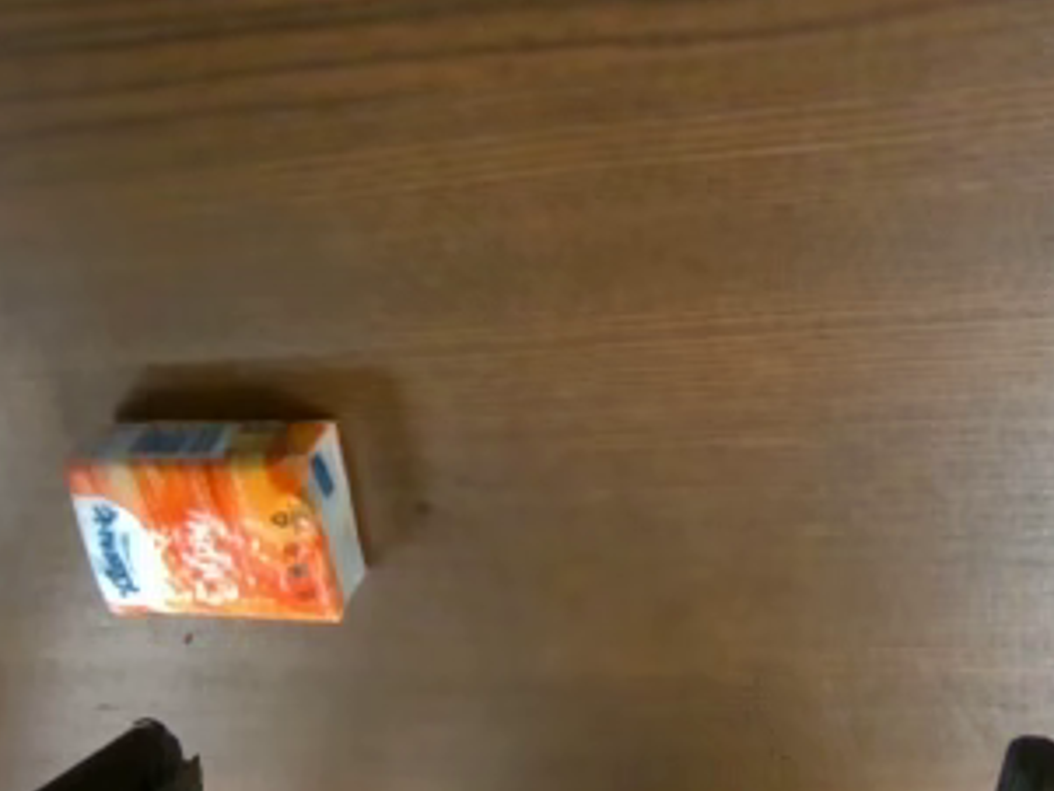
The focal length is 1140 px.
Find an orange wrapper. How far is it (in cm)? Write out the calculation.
Position in the image: (211, 502)
Opposite edges: (82, 526), (352, 520)
Size in the image = √((352 - 82)² + (526 - 520)²) = 270 px
Actual size ≈ 7.6 cm
Distance from the camera = focal length × actual size / size in the image = 1140 × 7.6 / 270 = 32.1 cm
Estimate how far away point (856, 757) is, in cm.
33.9
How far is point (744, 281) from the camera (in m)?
0.281
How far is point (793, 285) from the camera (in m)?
0.279
